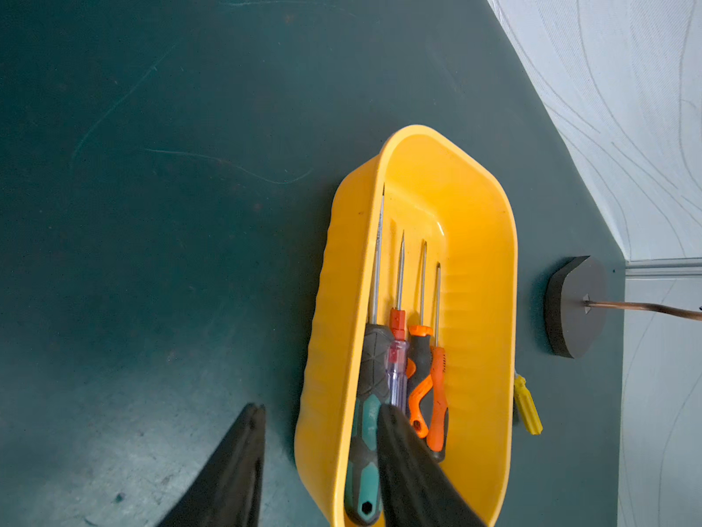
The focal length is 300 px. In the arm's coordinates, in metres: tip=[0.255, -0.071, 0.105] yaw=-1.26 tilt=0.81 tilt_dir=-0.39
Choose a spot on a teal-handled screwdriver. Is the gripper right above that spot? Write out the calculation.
Teal-handled screwdriver: at (363, 500)
Going straight down, the gripper lands at: (233, 365)
Offset right in the image ≈ 0.059 m
Offset up in the image ≈ -0.067 m
Image right, in the arm's axes = (cos(yaw), sin(yaw)) = (cos(-1.26), sin(-1.26)) = (0.306, -0.952)
Image up, in the arm's axes = (-sin(yaw), cos(yaw)) = (0.952, 0.306)
Move = offset right × image right + offset up × image up = 0.059 × (0.306, -0.952) + (-0.067) × (0.952, 0.306) = (-0.046, -0.077) m
New position = tip + move = (0.255, -0.071) + (-0.046, -0.077) = (0.209, -0.148) m
Distance to move = √((-0.046)² + (-0.077)²) = 0.090 m
Lined up (within 0.02 m)? 0.090 ≥ 0.02, so no
